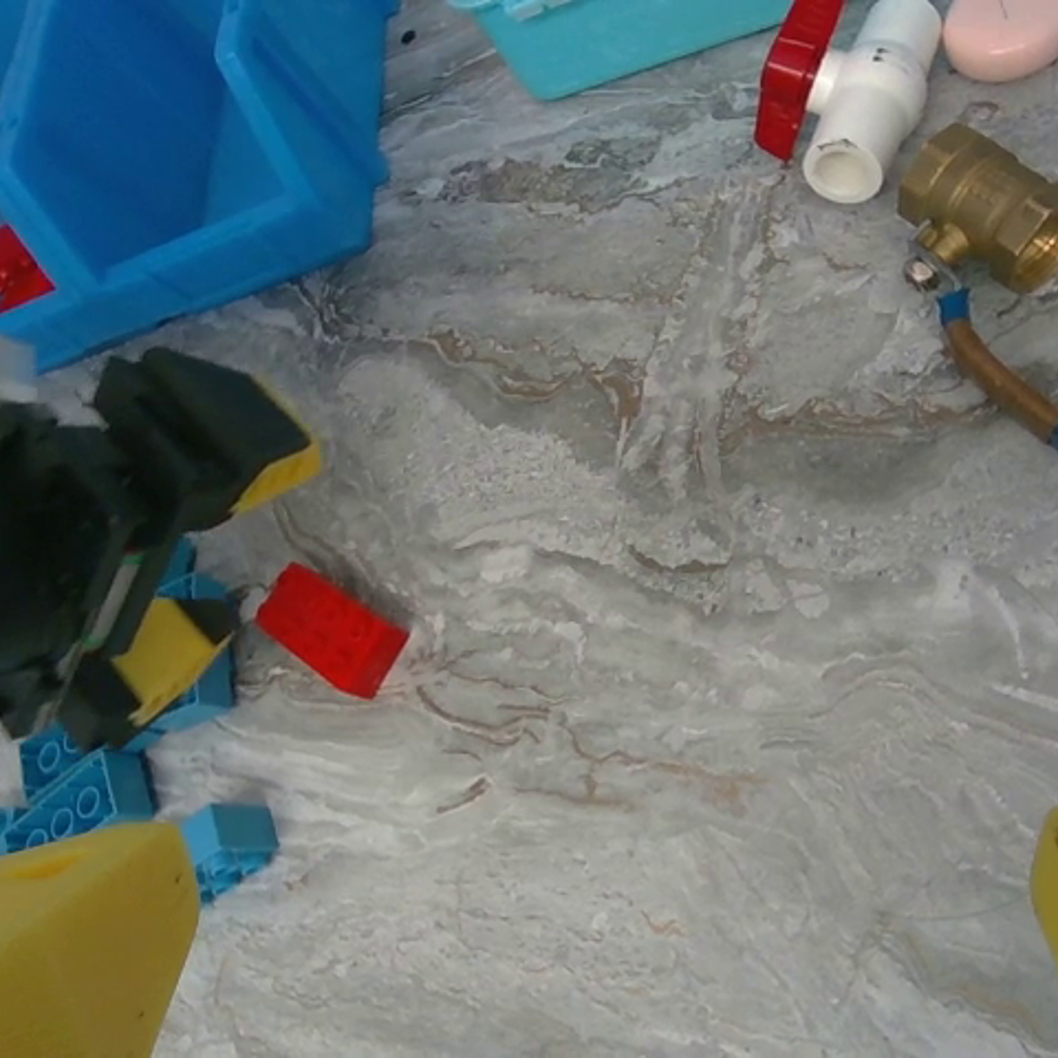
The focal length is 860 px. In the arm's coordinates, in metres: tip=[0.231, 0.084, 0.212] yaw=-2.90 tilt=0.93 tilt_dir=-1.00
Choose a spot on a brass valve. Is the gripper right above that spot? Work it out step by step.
Brass valve: pixel (995, 212)
Spot straight below the gripper: (880, 888)
Error right in the image ≈ 0.072 m
Error up in the image ≈ 0.205 m
Image right, in the arm's axes = (cos(yaw), sin(yaw)) = (cos(-2.90), sin(-2.90)) = (-0.971, -0.239)
Image up, in the arm's axes = (-sin(yaw), cos(yaw)) = (0.239, -0.971)
Move = error right × image right + error up × image up = 0.072 × (-0.971, -0.239) + 0.205 × (0.239, -0.971) = (-0.021, -0.216) m
New position = tip + move = (0.231, 0.084) + (-0.021, -0.216) = (0.210, -0.132) m
Distance to move = √((-0.021)² + (-0.216)²) = 0.217 m
Lined up (within 0.02 m)? 0.217 ≥ 0.02, so no
